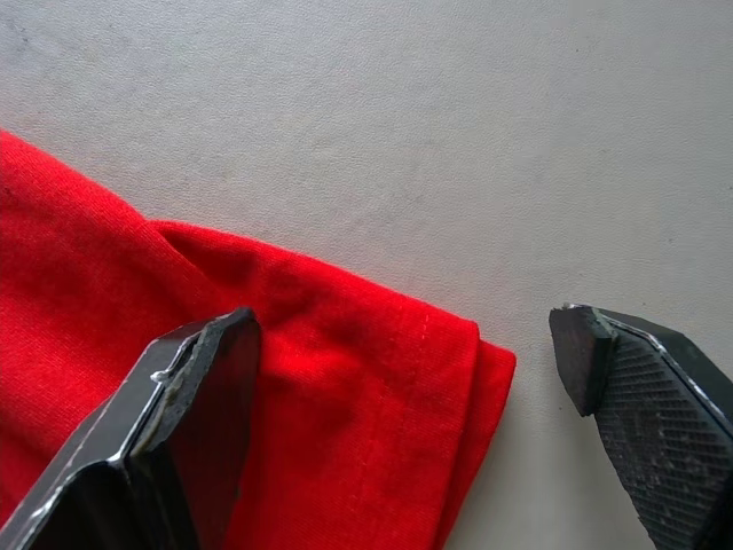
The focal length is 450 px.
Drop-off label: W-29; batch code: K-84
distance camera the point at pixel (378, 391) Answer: 9.5cm
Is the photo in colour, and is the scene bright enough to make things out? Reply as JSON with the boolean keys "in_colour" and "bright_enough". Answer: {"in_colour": true, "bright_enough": true}
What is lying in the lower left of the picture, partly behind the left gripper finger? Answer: It is a piece of red fabric.
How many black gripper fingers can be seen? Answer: Two black gripper fingers can be seen.
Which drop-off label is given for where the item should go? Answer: The drop-off label is W-29.
